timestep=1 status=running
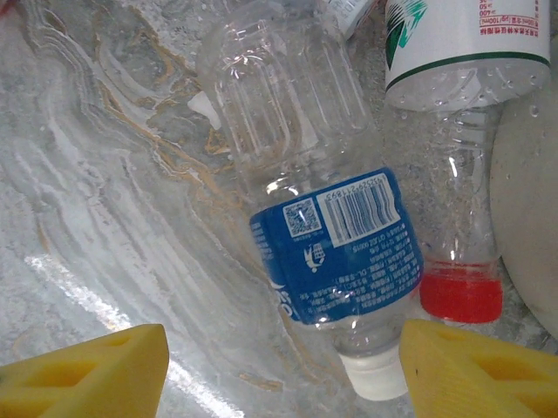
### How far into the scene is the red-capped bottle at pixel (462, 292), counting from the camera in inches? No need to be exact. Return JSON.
{"result_in": 5}

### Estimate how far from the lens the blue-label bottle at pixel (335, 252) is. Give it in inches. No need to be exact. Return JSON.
{"result_in": 5}

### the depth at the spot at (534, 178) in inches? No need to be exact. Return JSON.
{"result_in": 6}

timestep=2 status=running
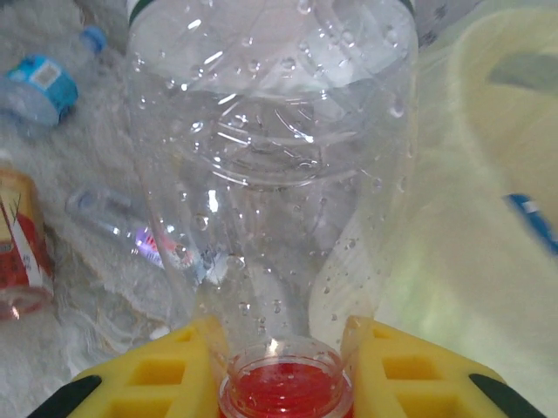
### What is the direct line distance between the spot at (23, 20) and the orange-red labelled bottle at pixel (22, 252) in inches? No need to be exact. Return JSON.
{"result_in": 18}

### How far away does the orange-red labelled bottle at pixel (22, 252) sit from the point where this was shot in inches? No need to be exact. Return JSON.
{"result_in": 12}

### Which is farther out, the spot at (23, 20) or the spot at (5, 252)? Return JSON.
{"result": "spot at (23, 20)"}

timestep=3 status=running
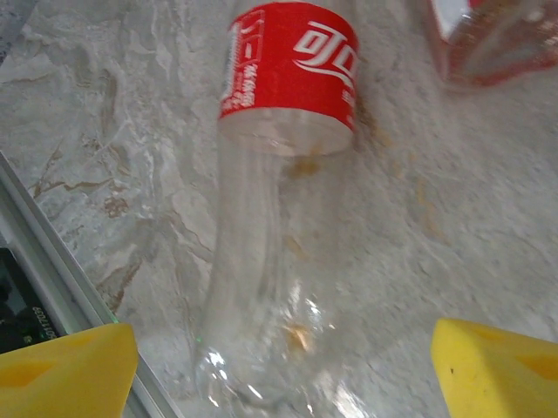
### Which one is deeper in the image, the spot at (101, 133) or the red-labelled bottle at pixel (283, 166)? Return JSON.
{"result": "spot at (101, 133)"}

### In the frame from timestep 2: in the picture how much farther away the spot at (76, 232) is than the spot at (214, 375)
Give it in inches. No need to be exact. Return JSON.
{"result_in": 12}

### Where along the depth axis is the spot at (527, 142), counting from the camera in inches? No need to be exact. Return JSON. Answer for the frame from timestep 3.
{"result_in": 6}

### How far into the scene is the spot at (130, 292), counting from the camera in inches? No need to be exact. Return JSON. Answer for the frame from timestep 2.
{"result_in": 14}

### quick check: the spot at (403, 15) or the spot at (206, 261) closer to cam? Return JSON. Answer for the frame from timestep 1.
{"result": "spot at (403, 15)"}

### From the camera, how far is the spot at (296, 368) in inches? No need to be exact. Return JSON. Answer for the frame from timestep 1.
{"result_in": 7}

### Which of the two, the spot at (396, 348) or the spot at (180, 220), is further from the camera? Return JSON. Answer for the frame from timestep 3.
{"result": "spot at (180, 220)"}

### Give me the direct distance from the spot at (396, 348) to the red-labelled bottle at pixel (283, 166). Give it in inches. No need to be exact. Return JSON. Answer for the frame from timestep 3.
{"result_in": 4}

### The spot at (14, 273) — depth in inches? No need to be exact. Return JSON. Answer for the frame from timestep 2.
{"result_in": 11}

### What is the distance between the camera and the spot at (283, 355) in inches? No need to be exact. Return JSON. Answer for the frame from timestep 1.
{"result_in": 7}

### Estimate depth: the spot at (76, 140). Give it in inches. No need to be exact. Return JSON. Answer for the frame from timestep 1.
{"result_in": 7}

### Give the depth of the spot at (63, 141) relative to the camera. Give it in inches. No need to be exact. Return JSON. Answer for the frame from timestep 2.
{"result_in": 17}

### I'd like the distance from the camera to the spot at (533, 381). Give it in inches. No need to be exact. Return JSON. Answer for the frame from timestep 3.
{"result_in": 2}

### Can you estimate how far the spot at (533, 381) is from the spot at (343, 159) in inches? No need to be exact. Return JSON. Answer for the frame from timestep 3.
{"result_in": 5}

